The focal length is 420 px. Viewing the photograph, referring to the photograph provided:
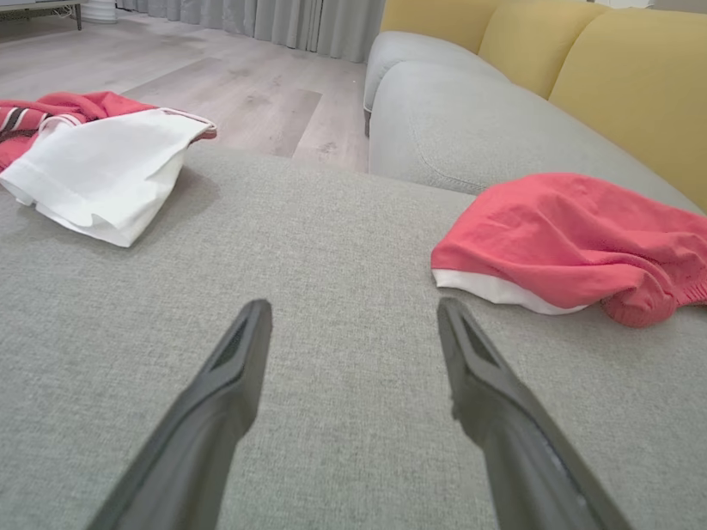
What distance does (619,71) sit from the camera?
1170 millimetres

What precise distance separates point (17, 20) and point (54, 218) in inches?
123.87

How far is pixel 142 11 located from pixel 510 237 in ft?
13.911

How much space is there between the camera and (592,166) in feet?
2.355

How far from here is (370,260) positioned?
286mm

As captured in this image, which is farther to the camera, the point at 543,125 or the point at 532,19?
the point at 532,19

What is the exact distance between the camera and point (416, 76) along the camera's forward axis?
1225 mm

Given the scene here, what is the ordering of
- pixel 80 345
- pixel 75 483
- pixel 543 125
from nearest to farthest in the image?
1. pixel 75 483
2. pixel 80 345
3. pixel 543 125

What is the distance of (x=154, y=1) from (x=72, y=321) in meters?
4.183

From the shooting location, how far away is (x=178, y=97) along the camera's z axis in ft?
5.805

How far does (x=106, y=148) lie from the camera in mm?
262

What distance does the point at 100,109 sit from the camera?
0.318m

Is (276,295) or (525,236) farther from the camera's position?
(525,236)

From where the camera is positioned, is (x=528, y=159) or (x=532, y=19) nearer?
(x=528, y=159)

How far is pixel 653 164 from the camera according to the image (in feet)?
3.135

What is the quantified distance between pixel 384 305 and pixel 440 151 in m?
0.493

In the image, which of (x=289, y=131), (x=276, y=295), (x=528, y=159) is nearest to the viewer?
(x=276, y=295)

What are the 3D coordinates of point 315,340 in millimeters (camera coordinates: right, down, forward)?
(-20, 39, 218)

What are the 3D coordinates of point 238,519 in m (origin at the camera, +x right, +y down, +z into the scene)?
(-0.042, 0.093, 0.148)

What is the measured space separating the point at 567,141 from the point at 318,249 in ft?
2.430

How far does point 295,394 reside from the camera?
191 mm

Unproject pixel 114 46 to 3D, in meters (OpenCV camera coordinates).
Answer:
(-1.330, -1.218, 2.321)

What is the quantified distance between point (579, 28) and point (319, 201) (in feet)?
5.359
